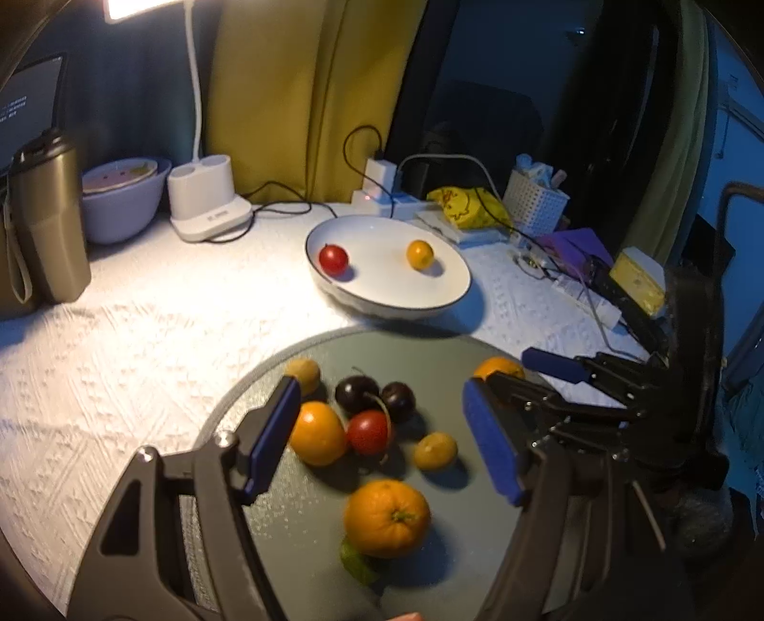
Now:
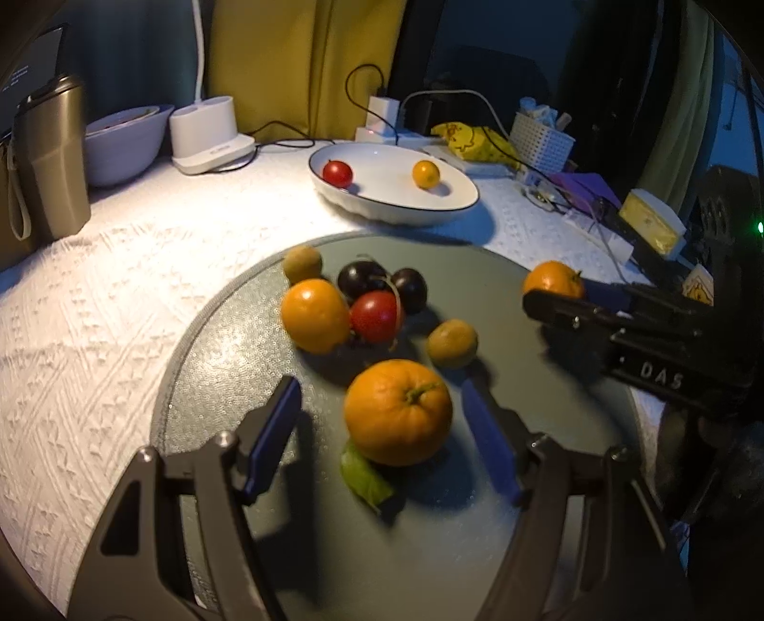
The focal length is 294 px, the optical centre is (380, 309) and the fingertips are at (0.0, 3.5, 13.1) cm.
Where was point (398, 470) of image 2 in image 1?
[386, 561]
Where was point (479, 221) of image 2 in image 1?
[470, 305]
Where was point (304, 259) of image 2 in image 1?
[304, 375]
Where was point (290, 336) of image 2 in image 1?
[295, 452]
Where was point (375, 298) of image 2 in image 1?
[368, 418]
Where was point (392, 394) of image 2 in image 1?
[382, 516]
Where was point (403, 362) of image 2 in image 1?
[391, 485]
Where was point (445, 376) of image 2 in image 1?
[428, 480]
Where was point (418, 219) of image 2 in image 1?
[410, 316]
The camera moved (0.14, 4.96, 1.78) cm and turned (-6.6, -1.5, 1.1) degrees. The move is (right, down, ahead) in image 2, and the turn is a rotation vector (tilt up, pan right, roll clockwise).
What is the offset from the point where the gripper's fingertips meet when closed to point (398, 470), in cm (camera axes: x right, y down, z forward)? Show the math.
Match in image 1: (386, 561)
Lens distortion: too large to triangulate
Depth by eye ≈ 11.4 cm
Right of the camera ≈ 0.8 cm
Down from the camera ≈ 7.0 cm
Offset = (right, down, depth) - fingertips = (0.8, 7.0, 11.4) - (0.0, 3.5, 13.1) = (0.8, 3.5, -1.7) cm
Would the fingertips close on that exact spot? no
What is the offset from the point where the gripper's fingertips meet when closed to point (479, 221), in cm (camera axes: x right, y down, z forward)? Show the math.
Match in image 1: (470, 305)
Lens distortion: too large to triangulate
Depth by eye ≈ 29.3 cm
Right of the camera ≈ 10.7 cm
Down from the camera ≈ -9.4 cm
Offset = (right, down, depth) - fingertips = (10.7, -9.4, 29.3) - (0.0, 3.5, 13.1) = (10.7, -12.9, 16.2) cm
Would the fingertips close on that exact spot? no
